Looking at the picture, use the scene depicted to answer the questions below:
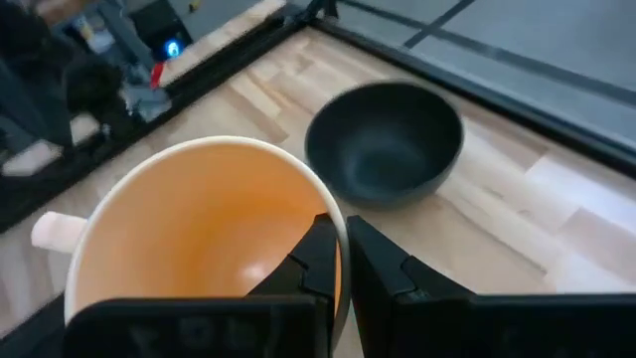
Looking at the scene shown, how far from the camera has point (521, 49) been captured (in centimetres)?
166.3

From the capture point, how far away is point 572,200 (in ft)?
0.981

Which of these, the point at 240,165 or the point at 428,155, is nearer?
the point at 240,165

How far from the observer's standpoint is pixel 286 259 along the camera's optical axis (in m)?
0.073

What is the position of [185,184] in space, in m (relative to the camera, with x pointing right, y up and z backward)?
(-0.049, -0.002, -0.120)

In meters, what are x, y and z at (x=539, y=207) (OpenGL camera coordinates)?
(0.211, -0.028, -0.304)

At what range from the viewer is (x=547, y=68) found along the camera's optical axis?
1550mm

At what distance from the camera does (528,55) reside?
5.342ft

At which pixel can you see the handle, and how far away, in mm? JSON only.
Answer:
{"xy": [55, 231], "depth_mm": 112}

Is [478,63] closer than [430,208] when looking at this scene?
No

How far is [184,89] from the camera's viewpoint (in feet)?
1.850

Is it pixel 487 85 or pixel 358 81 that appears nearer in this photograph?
pixel 487 85

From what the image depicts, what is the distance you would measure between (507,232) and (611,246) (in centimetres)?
7.7

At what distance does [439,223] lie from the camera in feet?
1.051

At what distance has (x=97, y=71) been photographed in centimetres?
43.8

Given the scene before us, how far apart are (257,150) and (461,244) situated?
26.0 cm

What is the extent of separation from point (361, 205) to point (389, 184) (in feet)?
0.203

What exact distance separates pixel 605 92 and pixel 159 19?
7.195 ft
